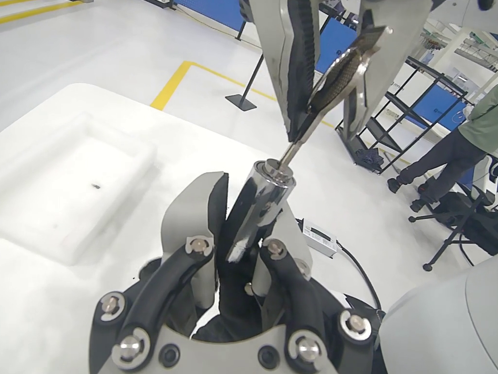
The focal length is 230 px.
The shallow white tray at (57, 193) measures 16.8 cm across.
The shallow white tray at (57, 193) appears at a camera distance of 35.4 cm.
